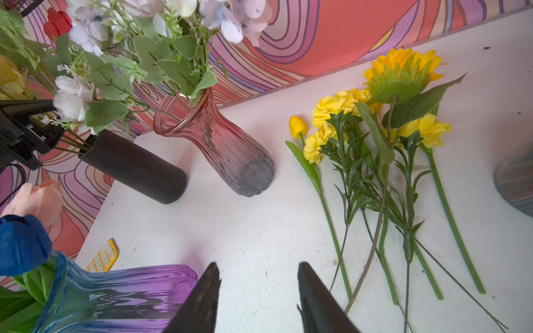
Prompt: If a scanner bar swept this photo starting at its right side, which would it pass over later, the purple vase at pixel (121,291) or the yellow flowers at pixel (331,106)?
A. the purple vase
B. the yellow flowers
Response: A

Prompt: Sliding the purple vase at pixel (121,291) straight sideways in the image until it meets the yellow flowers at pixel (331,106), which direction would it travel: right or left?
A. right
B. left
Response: A

